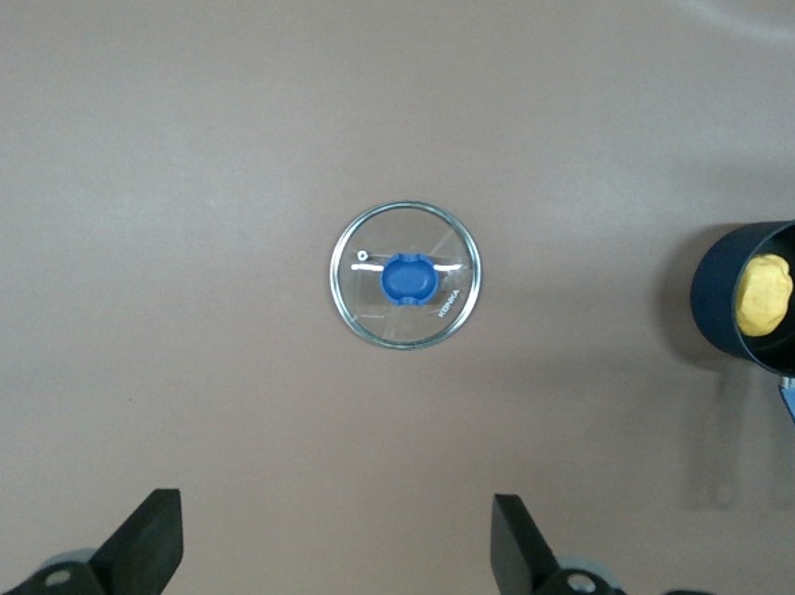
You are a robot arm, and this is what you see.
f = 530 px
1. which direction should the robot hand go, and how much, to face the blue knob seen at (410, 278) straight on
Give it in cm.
5.2 to the right / 7.7 up
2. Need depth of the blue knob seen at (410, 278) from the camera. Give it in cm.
55.8
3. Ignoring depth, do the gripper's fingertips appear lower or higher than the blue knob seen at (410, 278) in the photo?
lower
